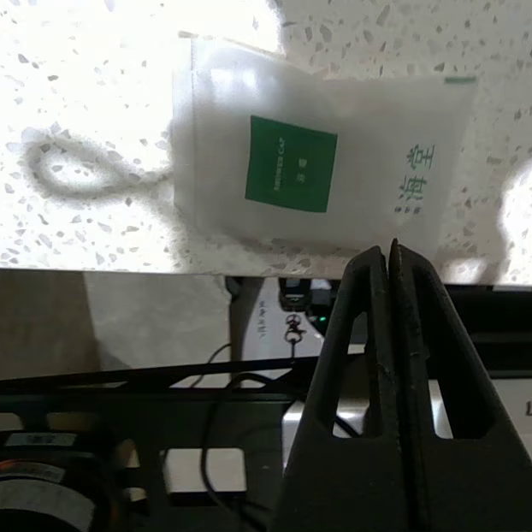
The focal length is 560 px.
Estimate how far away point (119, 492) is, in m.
0.376
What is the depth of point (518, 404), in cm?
36.0
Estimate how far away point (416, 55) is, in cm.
18.2
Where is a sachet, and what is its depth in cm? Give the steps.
Pixel: (321, 162)
Edge pixels: (172, 130), (453, 173)
Span in the image = √((453 − 172)² + (173 − 130)²) = 284 px
Actual span ≈ 9.6 cm
Distance = focal length × actual span ÷ span in the image = 560 × 9.6 ÷ 284 = 18.9 cm
